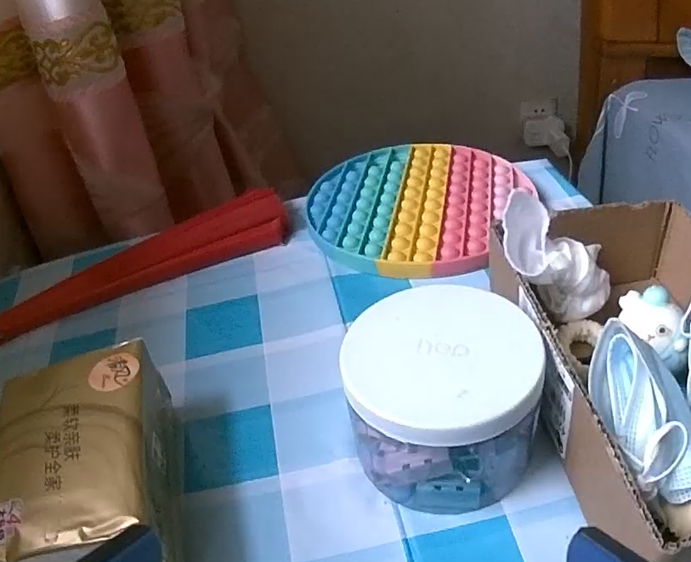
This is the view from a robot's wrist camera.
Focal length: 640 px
Operator: Of the gold tissue pack near x=75, y=458 and the rainbow pop-it disc near x=415, y=207, is the latter farther from the camera? (Y/N)
Robot: Y
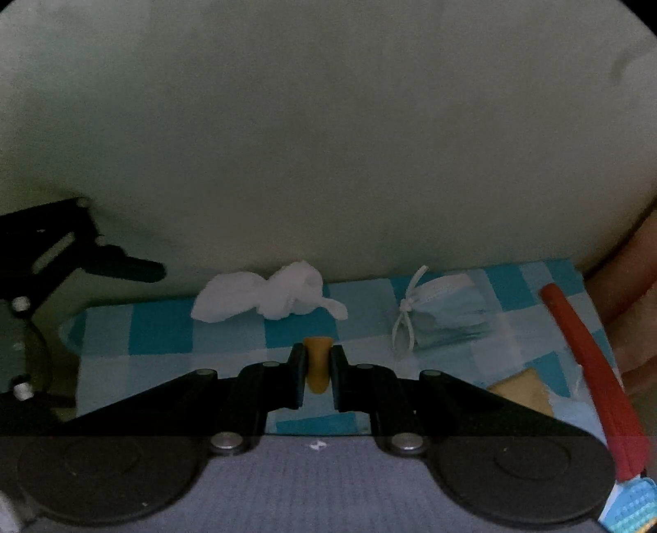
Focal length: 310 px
Operator: Of the point at x=424, y=83 and the blue checked cloth near x=164, y=328, is the latter farther from the camera? (Y/N)
Robot: Y
